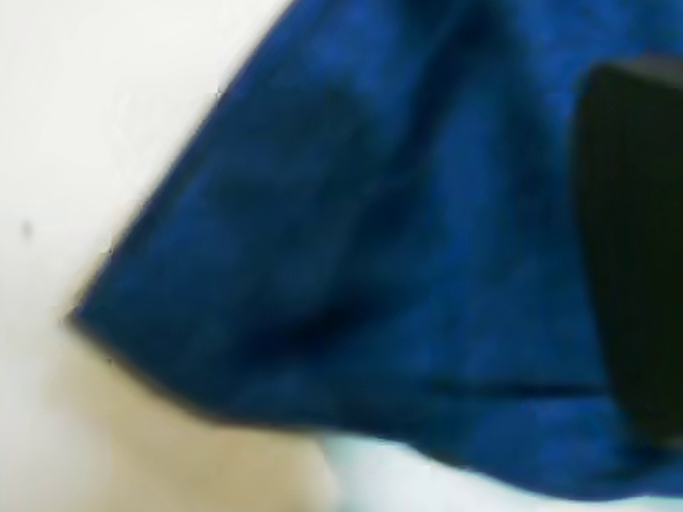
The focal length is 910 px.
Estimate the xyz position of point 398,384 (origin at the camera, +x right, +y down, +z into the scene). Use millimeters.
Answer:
(8, 20, 147)

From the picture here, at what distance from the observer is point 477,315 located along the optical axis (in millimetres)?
152

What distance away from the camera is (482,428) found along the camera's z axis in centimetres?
15.0

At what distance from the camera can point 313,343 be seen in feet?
0.474

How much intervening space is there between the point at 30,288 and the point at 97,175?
2.0cm

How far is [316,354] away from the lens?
0.144 meters

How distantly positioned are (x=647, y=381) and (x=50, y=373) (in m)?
0.084

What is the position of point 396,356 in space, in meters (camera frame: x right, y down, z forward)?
(0.008, 0.016, 0.148)

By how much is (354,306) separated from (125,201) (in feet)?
0.132

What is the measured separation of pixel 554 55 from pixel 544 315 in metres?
0.044

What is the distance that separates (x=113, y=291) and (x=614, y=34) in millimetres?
101

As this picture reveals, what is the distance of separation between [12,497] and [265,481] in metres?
0.037

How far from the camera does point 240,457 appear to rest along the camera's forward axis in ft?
0.457

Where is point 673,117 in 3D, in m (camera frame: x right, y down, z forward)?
(0.027, -0.012, 0.078)

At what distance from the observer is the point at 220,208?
143mm

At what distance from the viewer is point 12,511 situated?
0.127 m

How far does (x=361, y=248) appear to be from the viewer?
0.149 metres

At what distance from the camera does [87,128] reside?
0.449ft
